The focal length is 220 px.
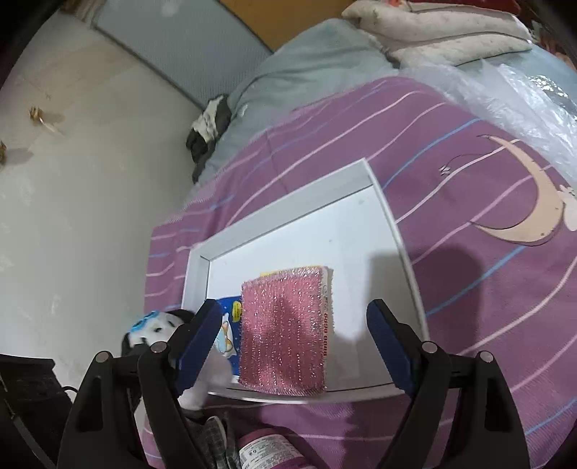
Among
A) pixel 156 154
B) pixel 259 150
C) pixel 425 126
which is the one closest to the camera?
pixel 425 126

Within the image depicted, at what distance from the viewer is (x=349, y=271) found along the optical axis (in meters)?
0.19

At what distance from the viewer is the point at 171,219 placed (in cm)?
42.9

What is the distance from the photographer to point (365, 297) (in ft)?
0.57

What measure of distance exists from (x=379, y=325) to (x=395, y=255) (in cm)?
9.8

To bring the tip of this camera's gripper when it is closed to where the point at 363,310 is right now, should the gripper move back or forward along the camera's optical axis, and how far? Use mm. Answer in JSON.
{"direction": "forward", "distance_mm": 39}

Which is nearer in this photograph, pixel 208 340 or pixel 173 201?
pixel 208 340

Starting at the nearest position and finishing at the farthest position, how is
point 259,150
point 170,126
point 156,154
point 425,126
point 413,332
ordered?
point 413,332 → point 425,126 → point 259,150 → point 156,154 → point 170,126

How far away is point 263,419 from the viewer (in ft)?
0.53

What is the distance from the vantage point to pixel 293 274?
18.4cm

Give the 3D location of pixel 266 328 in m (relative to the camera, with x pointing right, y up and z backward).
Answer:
(-0.022, -0.069, -0.168)

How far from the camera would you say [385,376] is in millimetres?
132

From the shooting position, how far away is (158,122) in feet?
2.10

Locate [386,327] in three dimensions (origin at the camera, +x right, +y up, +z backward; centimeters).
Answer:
(4.0, -3.6, -8.4)

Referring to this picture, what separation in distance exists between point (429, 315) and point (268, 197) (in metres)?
0.22

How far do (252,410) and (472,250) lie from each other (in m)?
0.24

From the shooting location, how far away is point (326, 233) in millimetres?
226

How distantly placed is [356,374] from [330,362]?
0.082 ft

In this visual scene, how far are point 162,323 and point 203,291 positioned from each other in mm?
176

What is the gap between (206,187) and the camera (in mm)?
403

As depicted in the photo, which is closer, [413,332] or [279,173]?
[413,332]

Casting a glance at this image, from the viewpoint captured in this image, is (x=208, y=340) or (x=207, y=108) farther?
(x=207, y=108)

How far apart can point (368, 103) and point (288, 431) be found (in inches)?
14.72

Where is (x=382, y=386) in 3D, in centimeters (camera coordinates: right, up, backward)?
(6.3, -10.3, -12.4)

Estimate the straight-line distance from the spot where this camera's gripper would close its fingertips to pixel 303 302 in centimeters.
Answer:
3.8

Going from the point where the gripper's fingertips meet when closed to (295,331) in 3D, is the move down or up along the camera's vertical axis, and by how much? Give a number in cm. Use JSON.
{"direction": "down", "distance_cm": 3.0}

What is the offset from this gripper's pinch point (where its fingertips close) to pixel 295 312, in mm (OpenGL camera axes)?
(0, -17, -34)
